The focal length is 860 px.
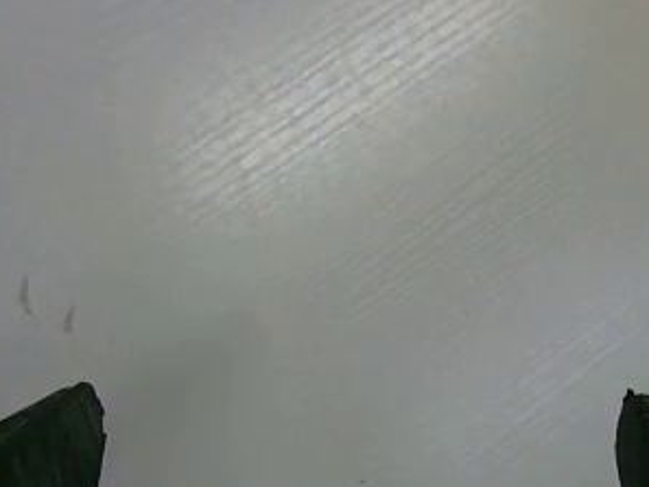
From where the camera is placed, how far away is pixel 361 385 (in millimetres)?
339

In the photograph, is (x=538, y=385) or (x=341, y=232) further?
(x=538, y=385)

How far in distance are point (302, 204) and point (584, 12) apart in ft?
0.478

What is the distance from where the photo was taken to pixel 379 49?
0.334 metres

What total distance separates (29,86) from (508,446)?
0.232 metres

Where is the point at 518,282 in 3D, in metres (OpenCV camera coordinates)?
(0.082, 0.017, 0.356)

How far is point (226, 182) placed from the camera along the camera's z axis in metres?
0.321

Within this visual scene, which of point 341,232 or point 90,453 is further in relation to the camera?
point 341,232

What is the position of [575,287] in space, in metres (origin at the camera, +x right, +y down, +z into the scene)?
(0.109, 0.019, 0.363)

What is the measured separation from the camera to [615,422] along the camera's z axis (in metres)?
0.372

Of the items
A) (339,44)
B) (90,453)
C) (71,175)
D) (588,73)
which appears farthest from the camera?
(588,73)

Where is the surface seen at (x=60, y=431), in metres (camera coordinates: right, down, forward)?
(-0.039, 0.028, 0.129)

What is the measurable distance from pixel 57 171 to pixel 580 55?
0.212m

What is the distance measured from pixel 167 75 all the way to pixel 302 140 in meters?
0.054

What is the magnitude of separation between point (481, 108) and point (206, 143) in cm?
11.1

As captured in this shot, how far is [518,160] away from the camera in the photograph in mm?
352

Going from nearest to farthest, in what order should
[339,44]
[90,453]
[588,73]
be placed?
[90,453] → [339,44] → [588,73]

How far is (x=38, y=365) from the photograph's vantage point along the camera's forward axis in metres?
0.307

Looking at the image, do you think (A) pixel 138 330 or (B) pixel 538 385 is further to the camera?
(B) pixel 538 385

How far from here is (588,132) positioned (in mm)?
361

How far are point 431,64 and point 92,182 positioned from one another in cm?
13.6

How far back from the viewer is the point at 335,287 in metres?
0.334

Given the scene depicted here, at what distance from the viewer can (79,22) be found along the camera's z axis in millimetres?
303
